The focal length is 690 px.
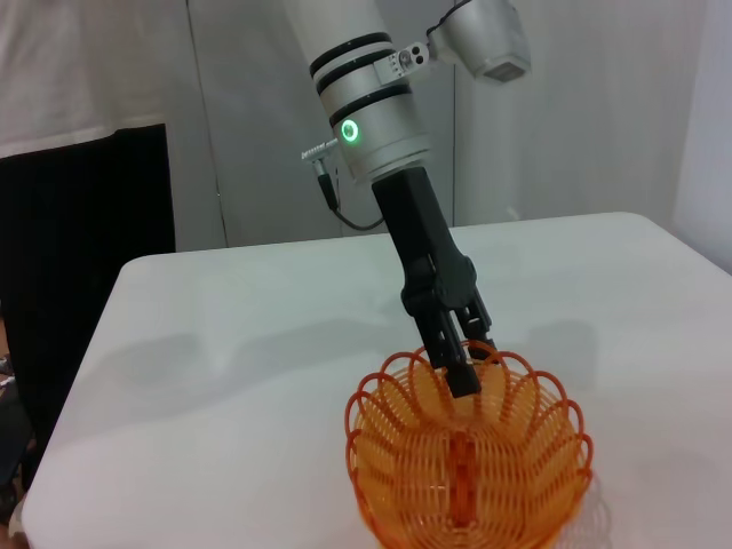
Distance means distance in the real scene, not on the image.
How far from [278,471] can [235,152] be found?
5.997ft

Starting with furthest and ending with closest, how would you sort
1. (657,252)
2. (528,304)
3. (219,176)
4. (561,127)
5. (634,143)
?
1. (219,176)
2. (561,127)
3. (634,143)
4. (657,252)
5. (528,304)

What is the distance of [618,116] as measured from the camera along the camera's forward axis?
1.187 m

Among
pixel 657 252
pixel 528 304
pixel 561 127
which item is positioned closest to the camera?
pixel 528 304

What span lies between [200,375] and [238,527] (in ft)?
0.551

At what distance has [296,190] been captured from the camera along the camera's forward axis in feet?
7.452

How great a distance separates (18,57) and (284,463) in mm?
898

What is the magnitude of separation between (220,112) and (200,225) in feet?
1.199

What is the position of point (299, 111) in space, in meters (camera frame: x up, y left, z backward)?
(0.512, 0.232, -2.156)

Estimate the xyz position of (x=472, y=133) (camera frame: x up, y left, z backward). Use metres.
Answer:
(0.428, -0.296, -2.071)

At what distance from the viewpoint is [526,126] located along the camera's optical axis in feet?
5.323

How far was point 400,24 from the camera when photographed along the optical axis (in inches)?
85.36

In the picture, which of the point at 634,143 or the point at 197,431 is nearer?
the point at 197,431

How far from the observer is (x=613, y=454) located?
46.5 cm

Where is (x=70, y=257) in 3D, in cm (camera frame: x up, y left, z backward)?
(3.5, 57.3, -132.0)

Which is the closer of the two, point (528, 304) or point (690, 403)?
point (690, 403)

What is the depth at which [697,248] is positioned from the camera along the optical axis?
781 millimetres

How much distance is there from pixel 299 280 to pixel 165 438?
9.91 inches

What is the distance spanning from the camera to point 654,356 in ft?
1.869

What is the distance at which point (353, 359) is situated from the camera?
57.1 cm

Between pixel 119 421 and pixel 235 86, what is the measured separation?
172.9 cm

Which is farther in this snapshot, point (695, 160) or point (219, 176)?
point (219, 176)

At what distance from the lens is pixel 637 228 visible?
81.1 cm
